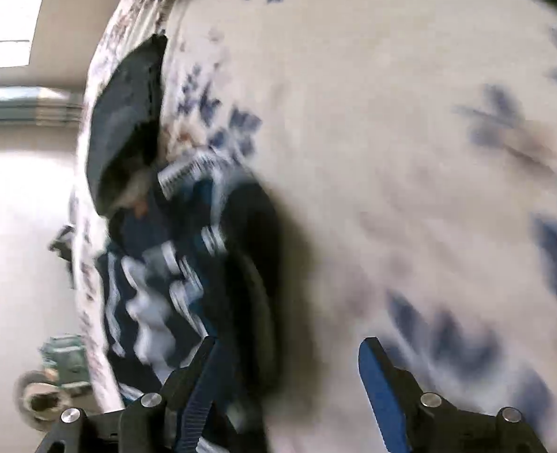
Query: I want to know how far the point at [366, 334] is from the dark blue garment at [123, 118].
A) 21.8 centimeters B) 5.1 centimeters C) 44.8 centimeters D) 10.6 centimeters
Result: C) 44.8 centimeters
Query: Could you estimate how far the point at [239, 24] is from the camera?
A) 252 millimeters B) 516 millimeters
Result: A) 252 millimeters
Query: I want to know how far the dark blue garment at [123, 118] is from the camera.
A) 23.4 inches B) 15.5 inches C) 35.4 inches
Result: B) 15.5 inches
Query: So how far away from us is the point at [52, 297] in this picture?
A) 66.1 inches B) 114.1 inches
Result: A) 66.1 inches
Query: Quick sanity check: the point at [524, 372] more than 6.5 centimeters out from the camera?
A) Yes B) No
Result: A) Yes
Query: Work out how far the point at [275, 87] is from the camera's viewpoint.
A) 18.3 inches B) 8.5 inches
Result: B) 8.5 inches
